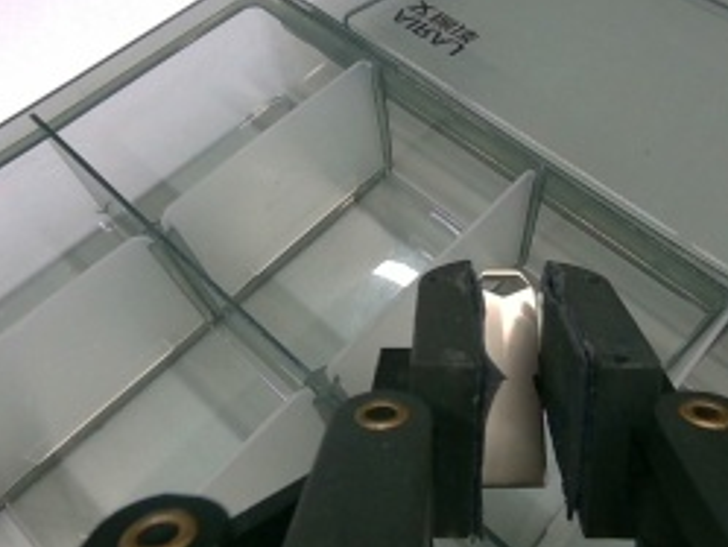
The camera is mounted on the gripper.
What's the distance to pixel (635, 238) from the camera position?
(A) 38 millimeters (B) 124 millimeters (C) 225 millimeters (D) 69 millimeters
-> (B)
I want the one farther from the camera, pixel (714, 293) or pixel (121, 416).
(A) pixel (714, 293) (B) pixel (121, 416)
-> (B)
Camera-wise, pixel (10, 51) or pixel (632, 159), which is closer?
(A) pixel (10, 51) (B) pixel (632, 159)
-> (B)
Estimate the real-world distance between pixel (632, 159) and pixel (121, 416).
(A) 542 millimeters (B) 149 millimeters (C) 284 millimeters
-> (B)
Pixel (670, 302) and pixel (431, 381): which one is nearer to the camera?
(A) pixel (670, 302) (B) pixel (431, 381)
-> (B)
